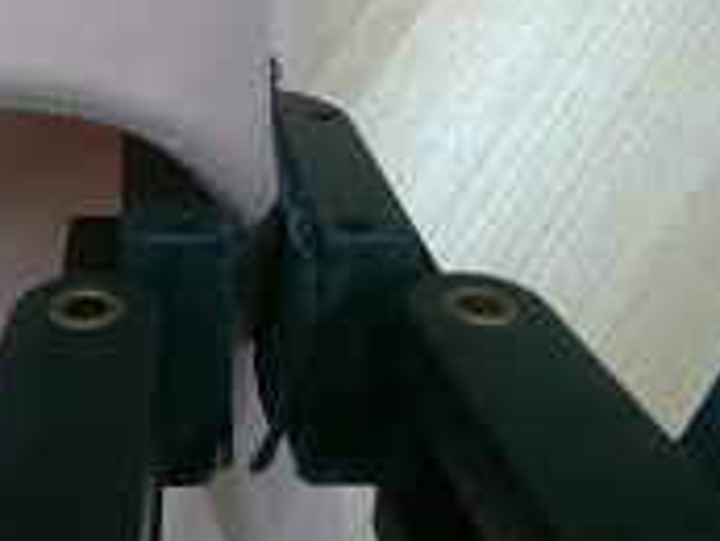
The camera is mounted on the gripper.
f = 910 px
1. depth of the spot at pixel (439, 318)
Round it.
Roughly 8 centimetres.
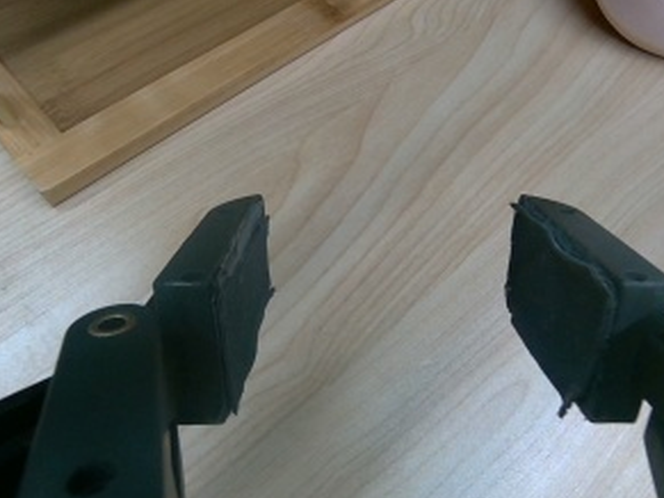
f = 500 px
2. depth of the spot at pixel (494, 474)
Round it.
Roughly 17 centimetres.
